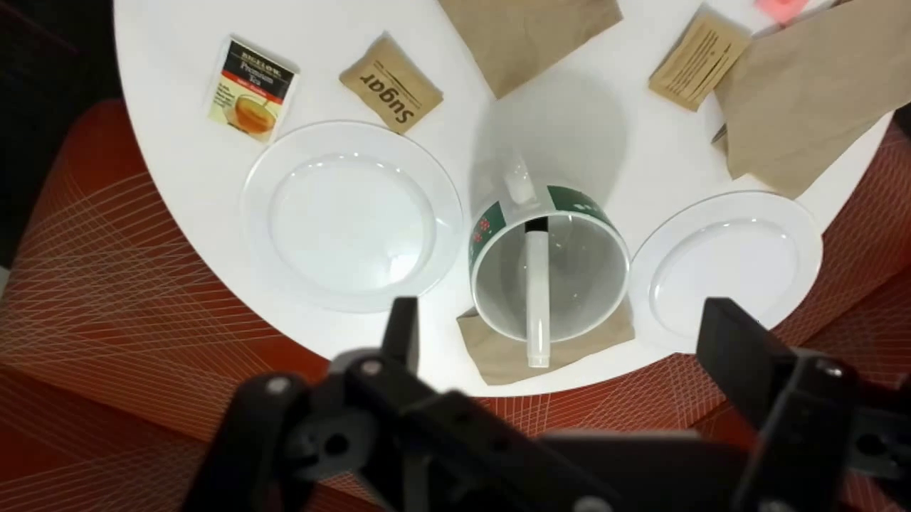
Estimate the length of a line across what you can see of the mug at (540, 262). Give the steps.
True size ≈ 12.8 cm
Edge pixels: (475, 222), (616, 308)
Size in the image = √((616 - 475)² + (308 - 222)²) = 165 px
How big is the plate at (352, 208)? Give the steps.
True size ≈ 18.1 cm
Edge pixels: (243, 216), (462, 216)
Size in the image = 462 - 243 = 219 px
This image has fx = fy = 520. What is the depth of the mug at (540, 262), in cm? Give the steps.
Depth = focal length × true size / size in the image = 520 × 12.8 / 165 = 40.3 cm
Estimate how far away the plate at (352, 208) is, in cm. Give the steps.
Depth = focal length × true size / size in the image = 520 × 18.1 / 219 = 43.0 cm
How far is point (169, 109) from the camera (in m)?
0.39
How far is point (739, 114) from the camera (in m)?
0.41
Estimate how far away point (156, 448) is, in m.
0.90
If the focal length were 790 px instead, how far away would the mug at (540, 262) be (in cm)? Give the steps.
Depth = focal length × true size / size in the image = 790 × 12.8 / 165 = 61.3 cm
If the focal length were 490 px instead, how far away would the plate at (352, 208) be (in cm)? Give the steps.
Depth = focal length × true size / size in the image = 490 × 18.1 / 219 = 40.5 cm
